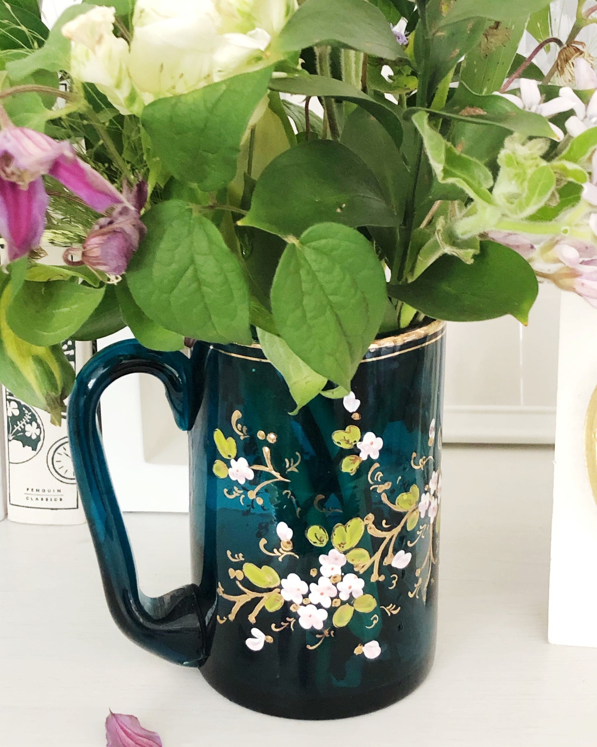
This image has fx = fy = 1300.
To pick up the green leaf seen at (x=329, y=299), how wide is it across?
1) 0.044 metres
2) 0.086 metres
1
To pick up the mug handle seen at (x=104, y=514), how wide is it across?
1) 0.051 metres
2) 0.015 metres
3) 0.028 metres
1
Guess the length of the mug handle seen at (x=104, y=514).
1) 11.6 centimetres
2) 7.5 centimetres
1
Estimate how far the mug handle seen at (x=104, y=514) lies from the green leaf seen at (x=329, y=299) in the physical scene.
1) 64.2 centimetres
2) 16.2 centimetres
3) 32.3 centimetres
2
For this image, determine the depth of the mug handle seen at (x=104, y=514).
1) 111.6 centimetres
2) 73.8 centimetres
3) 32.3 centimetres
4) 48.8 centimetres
4
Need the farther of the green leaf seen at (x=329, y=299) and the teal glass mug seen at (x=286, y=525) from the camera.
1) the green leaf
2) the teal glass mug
2
